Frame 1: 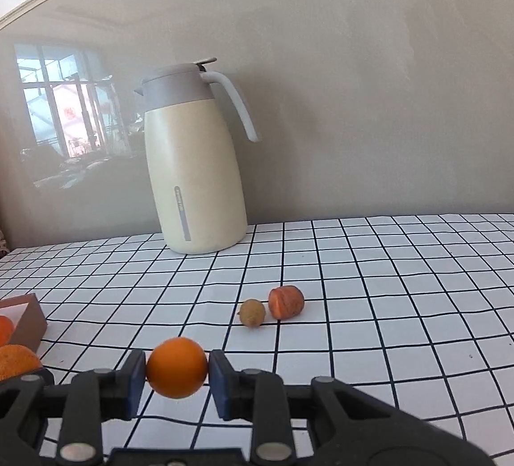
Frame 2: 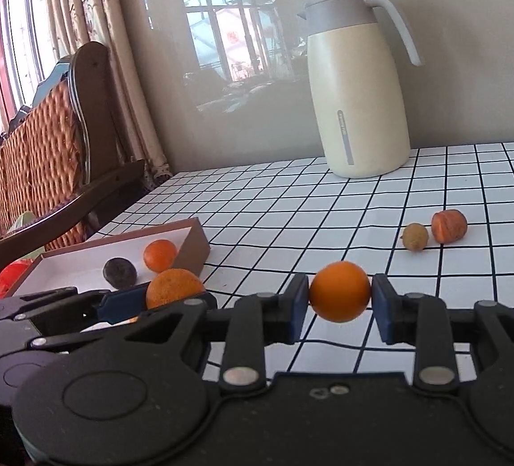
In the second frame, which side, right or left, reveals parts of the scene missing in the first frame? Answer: left
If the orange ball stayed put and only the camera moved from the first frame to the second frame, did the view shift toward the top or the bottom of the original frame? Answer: the bottom
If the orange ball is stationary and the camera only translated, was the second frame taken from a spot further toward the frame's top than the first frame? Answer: no
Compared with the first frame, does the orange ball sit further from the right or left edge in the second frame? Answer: left
